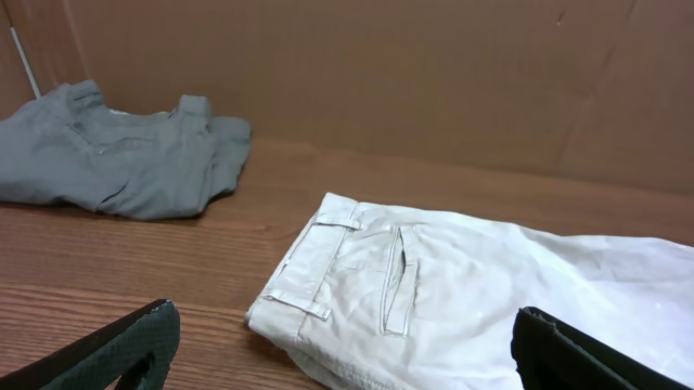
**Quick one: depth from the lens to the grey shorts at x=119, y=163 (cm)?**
41.2 centimeters

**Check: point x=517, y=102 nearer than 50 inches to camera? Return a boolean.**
true

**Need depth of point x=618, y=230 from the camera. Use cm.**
49.6 centimeters

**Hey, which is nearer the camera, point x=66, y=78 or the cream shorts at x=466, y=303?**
the cream shorts at x=466, y=303

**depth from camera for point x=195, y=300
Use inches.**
11.8 inches

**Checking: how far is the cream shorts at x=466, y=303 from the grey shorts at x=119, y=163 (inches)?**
16.1 inches

